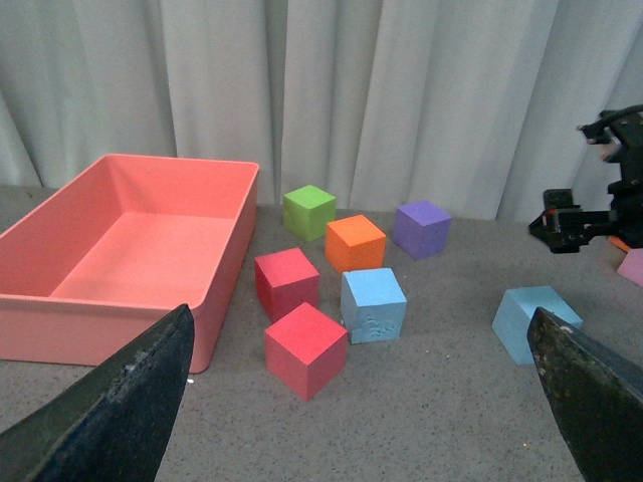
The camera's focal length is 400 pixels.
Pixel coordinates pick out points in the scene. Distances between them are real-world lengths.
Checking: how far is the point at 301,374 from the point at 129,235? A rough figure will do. 394 mm
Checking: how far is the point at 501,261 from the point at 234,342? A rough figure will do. 423 mm
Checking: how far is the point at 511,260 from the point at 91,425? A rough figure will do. 655 mm
